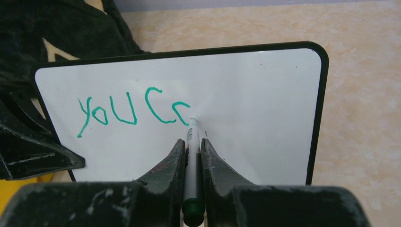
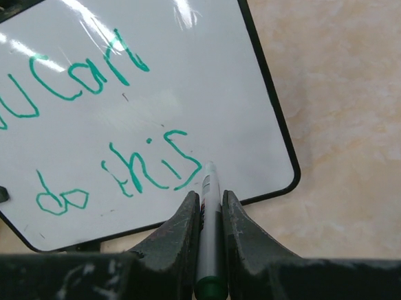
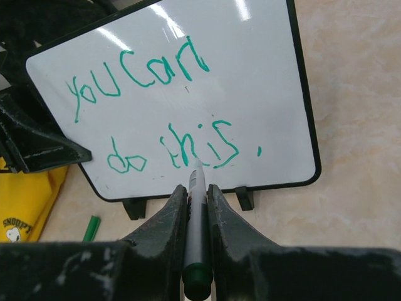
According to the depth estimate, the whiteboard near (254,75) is twenty-four centimetres from the camera.
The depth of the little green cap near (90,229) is thirty-nine centimetres.
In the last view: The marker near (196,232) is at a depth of ten centimetres.
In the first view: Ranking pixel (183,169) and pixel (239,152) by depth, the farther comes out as pixel (239,152).
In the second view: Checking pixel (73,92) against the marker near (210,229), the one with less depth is the marker near (210,229).
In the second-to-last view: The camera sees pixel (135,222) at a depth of thirty centimetres.
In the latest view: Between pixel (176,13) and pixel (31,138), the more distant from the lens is pixel (31,138).
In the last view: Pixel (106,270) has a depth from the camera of three centimetres.
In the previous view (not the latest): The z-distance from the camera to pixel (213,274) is eight centimetres.
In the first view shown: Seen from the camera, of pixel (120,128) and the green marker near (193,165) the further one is pixel (120,128).
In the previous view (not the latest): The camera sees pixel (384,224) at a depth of twenty-four centimetres.
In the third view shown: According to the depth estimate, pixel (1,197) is forty-four centimetres from the camera.
